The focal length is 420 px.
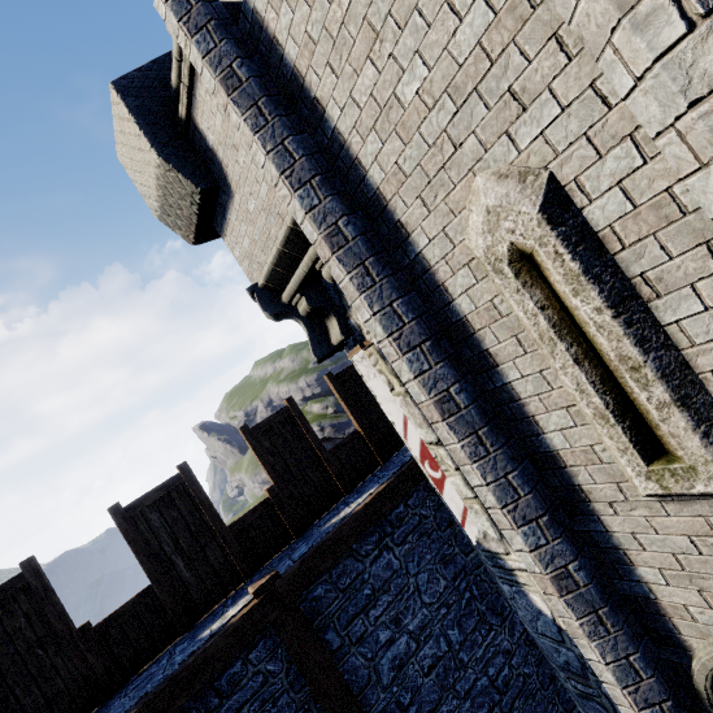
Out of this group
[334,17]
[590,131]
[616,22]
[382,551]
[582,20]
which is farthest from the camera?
[382,551]

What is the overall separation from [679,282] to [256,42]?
4.55m

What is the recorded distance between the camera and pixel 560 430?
12.1 feet

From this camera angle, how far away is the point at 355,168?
407 centimetres

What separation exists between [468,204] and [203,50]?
325cm

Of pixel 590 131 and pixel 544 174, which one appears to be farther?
pixel 544 174

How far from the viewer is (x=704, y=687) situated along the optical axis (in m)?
3.69

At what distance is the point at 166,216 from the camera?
20.1 feet

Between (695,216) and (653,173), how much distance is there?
335 mm

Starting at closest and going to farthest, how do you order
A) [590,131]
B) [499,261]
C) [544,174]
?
[590,131] < [544,174] < [499,261]

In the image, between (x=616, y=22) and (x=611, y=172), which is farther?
(x=611, y=172)

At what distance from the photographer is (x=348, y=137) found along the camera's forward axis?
155 inches

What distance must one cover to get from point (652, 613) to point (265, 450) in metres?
5.53

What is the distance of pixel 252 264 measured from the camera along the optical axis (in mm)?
5788

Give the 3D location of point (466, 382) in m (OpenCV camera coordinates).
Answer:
(1.08, 0.24, 4.01)

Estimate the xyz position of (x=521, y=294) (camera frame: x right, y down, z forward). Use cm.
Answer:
(129, -49, 318)

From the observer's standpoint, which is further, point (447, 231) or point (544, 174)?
point (447, 231)

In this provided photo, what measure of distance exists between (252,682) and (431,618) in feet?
8.86

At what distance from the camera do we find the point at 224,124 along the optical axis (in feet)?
15.3

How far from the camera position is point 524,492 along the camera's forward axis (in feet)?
12.8

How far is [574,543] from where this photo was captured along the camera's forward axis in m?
3.93

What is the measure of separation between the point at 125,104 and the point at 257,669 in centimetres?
731

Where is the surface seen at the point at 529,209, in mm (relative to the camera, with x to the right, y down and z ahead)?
(1205, -1026, 2817)
